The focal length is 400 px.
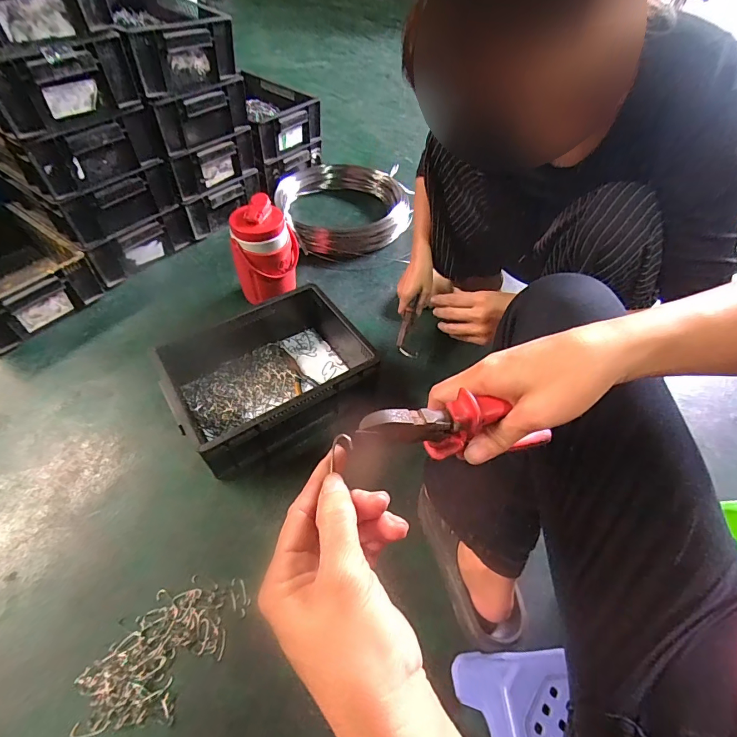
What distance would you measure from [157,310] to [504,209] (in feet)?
2.548

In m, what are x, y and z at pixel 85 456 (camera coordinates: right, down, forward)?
(-0.489, 0.152, 0.699)

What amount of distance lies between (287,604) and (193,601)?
0.484 m

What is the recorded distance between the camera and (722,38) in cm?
41.0

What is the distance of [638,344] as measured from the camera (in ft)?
0.758

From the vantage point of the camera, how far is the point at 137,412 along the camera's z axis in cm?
76.4

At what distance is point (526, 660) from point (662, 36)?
658 millimetres

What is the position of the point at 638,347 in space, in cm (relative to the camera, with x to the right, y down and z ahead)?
(15.4, -1.2, 23.1)

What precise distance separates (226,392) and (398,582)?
17.83 inches

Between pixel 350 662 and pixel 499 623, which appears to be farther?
pixel 499 623

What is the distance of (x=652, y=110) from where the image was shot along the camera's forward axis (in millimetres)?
465

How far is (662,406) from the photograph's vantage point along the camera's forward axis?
354mm

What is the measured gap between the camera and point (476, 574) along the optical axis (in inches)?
20.32

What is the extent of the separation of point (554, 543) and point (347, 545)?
0.281 metres

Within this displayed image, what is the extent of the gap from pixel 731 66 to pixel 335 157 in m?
1.265

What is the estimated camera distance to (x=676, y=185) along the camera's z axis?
45.3 cm

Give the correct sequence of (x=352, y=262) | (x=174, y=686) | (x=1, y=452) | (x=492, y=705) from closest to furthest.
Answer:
1. (x=492, y=705)
2. (x=174, y=686)
3. (x=1, y=452)
4. (x=352, y=262)

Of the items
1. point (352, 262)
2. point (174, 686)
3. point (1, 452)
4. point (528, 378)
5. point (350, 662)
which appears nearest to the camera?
point (350, 662)

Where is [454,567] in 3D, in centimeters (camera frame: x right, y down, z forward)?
(11.8, 27.2, 55.4)

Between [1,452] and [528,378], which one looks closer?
[528,378]

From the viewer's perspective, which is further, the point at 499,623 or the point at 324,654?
the point at 499,623

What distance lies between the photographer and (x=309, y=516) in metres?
0.218

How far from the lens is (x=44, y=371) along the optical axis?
0.826 m
